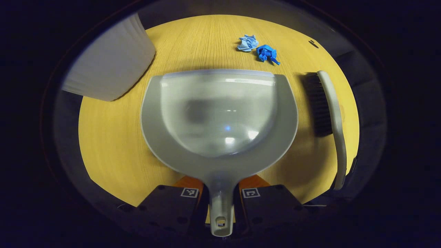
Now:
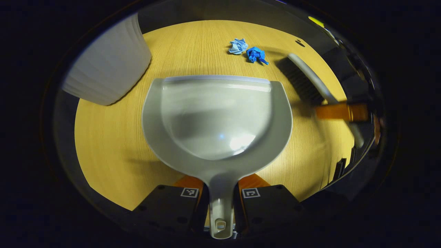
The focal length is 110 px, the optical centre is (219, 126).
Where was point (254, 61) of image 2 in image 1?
[264, 60]
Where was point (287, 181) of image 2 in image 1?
hidden
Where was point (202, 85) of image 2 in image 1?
[205, 85]
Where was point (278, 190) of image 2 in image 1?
on the gripper
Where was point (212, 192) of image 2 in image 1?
on the gripper
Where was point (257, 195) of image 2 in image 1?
on the gripper
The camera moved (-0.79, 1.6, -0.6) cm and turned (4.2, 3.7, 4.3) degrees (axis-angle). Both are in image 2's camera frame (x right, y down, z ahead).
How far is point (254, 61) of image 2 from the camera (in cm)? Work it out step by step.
In image 1: (264, 60)
Lens distortion: too large to triangulate
Depth by eye ≈ 18.2 cm
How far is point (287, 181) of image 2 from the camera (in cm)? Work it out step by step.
In image 1: hidden, so can't triangulate
Depth by eye ≈ 16.1 cm
